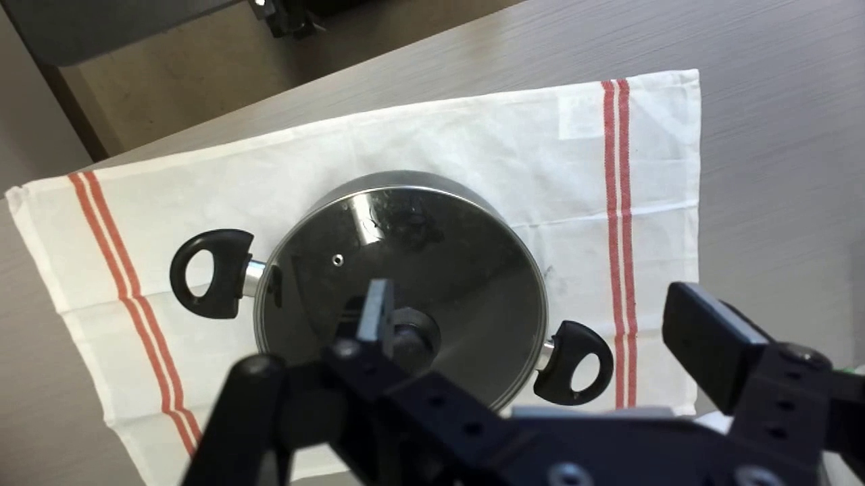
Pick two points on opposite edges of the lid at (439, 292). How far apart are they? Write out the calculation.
Real size ≈ 23.2 cm
Edges: (272, 255), (545, 316)
Size in the image = √((545 − 272)² + (316 − 255)²) = 280 px
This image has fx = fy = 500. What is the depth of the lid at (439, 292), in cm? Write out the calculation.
Depth = focal length × real size ÷ size in the image = 500 × 23.2 ÷ 280 = 41.4 cm
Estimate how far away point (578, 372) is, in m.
0.48
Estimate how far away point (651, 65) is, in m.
0.46
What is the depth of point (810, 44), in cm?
46.2
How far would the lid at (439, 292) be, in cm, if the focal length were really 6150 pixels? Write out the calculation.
Depth = focal length × real size ÷ size in the image = 6150 × 23.2 ÷ 280 = 509.6 cm
